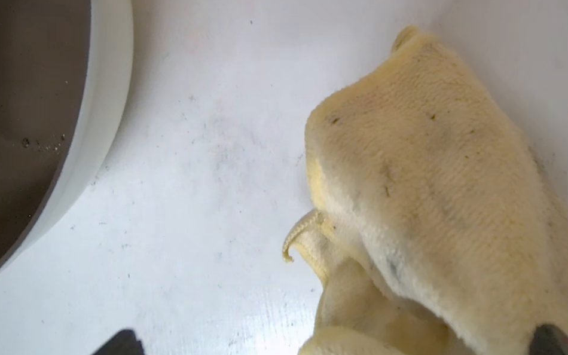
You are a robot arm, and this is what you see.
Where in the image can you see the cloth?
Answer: (x=446, y=209)
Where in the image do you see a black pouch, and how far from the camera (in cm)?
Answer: There isn't a black pouch in this view.
